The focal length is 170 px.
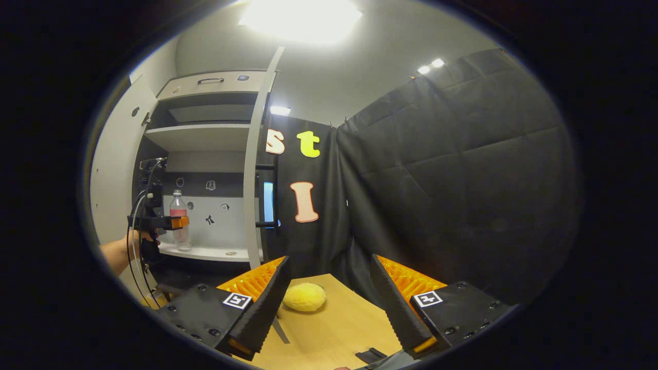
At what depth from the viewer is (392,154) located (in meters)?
0.891

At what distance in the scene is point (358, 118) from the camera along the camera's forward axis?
117.1 centimetres

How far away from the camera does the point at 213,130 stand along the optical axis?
43.7 cm

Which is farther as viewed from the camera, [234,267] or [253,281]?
[234,267]

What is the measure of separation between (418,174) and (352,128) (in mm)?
731

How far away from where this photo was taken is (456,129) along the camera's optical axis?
0.543m

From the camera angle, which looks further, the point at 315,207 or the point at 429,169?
the point at 315,207

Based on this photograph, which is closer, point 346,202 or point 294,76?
point 346,202

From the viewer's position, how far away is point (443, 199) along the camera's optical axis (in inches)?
24.46

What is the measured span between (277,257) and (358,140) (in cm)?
108.6

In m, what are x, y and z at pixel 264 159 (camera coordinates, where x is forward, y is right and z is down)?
(0.437, -0.183, -0.095)

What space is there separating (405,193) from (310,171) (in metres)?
0.692

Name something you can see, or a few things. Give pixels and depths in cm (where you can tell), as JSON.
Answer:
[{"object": "fluffy round yellow coaster", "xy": [305, 297], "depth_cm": 47.1}, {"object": "light wooden worktop", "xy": [334, 329]}]

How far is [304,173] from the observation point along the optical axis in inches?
45.80

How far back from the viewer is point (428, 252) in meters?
0.656

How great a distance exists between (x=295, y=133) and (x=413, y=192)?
98.0cm

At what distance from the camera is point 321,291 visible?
520 mm

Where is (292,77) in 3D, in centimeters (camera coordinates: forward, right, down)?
(155.1, -44.7, -155.9)
